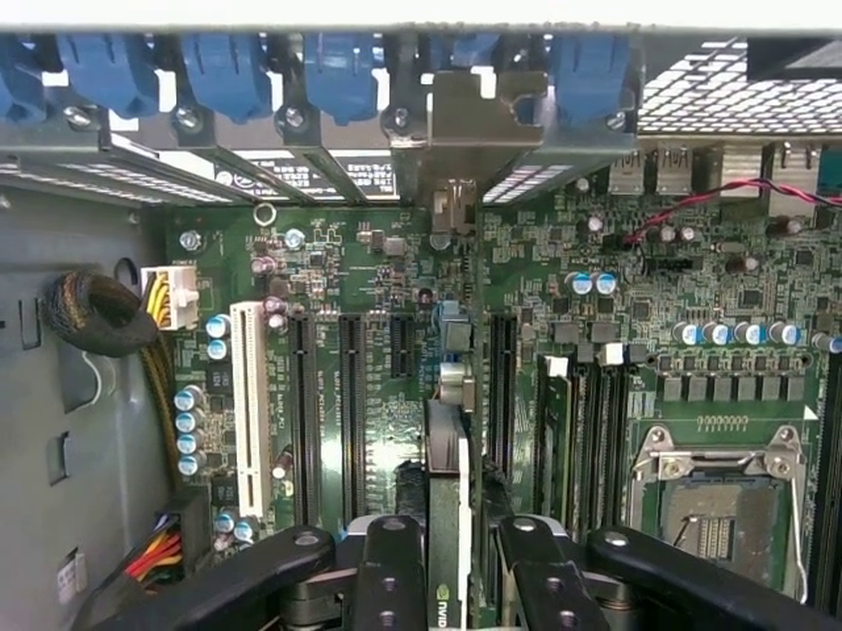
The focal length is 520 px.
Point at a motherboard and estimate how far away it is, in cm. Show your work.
Pixel: (641, 388)
Edges: (175, 355), (824, 400)
Apparent size = √((824 − 175)² + (400 − 355)²) = 651 px
Actual size ≈ 27.3 cm
Distance from the camera = focal length × actual size ÷ apparent size = 520 × 27.3 ÷ 651 = 21.8 cm
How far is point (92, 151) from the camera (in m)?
0.099
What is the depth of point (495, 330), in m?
0.210
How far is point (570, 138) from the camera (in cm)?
9.9
